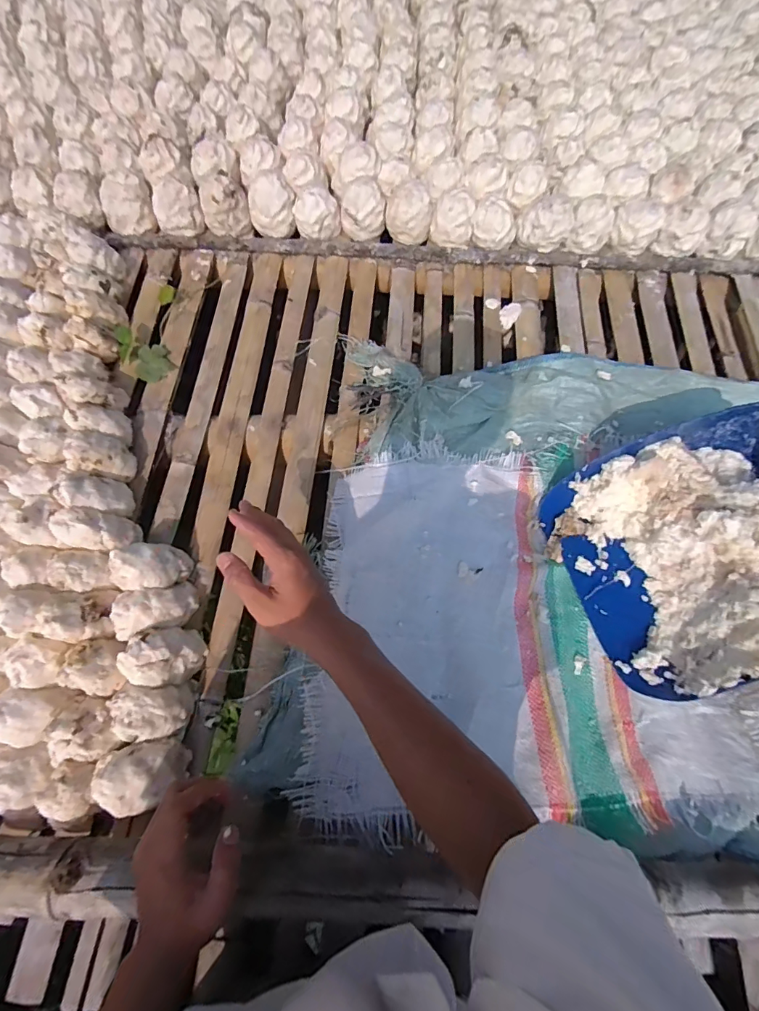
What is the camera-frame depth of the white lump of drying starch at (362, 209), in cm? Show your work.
Opposite edges: (362, 176), (362, 241)
True span across the view ~ 12.1 cm
Span in the image = 241 - 176 = 65 px
Focal length ~ 450 px
Distance = focal length * true span / span in the image = 450 * 12.1 / 65 = 83.8 cm
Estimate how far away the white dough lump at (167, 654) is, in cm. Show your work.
Opposite edges: (116, 661), (207, 653)
True span across the view ~ 10.9 cm
Span in the image = sqrt((207 - 116)**2 + (661 - 653)**2) = 91 px
Distance = focal length * true span / span in the image = 450 * 10.9 / 91 = 53.9 cm
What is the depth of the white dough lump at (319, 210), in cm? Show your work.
Opposite edges: (317, 186), (317, 239)
True span across the view ~ 9.8 cm
Span in the image = 239 - 186 = 53 px
Distance = focal length * true span / span in the image = 450 * 9.8 / 53 = 83.2 cm
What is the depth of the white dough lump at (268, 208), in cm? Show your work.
Opposite edges: (273, 170), (273, 238)
True span across the view ~ 12.6 cm
Span in the image = 238 - 170 = 68 px
Distance = focal length * true span / span in the image = 450 * 12.6 / 68 = 83.4 cm
